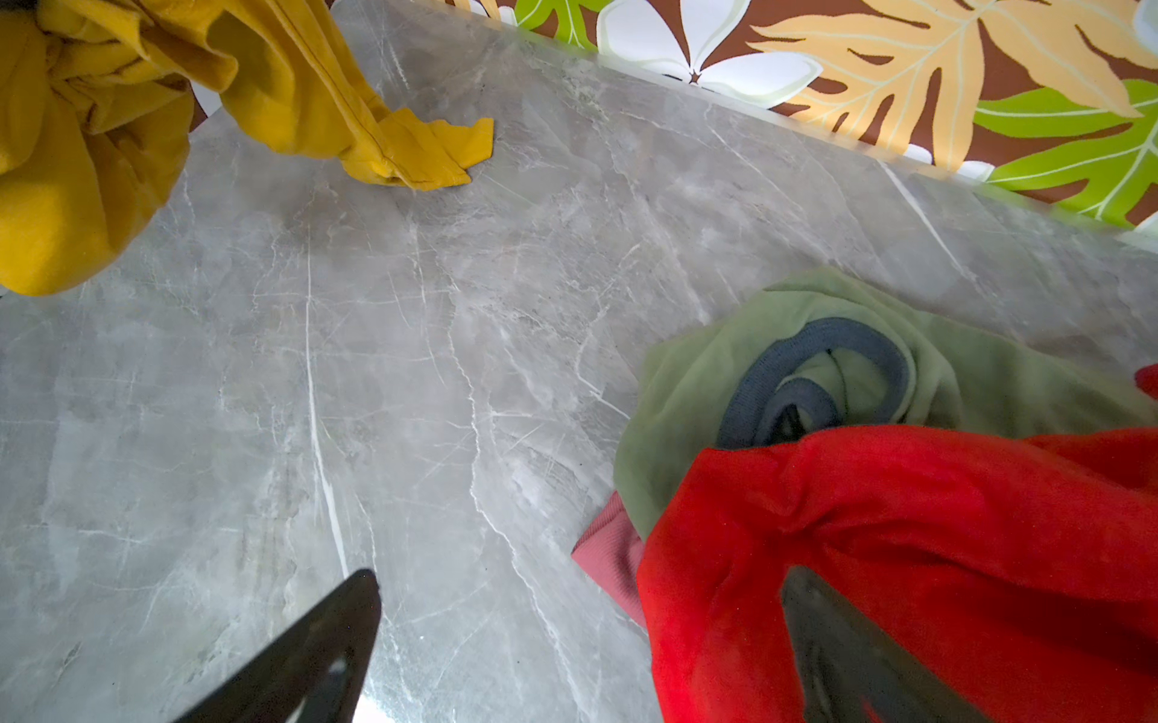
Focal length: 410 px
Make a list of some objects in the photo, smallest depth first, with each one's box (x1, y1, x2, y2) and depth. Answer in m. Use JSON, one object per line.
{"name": "red cloth", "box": [637, 426, 1158, 723], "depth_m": 0.119}
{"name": "green cloth", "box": [614, 268, 1158, 539], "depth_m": 0.168}
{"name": "pink cloth", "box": [571, 492, 646, 628], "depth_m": 0.224}

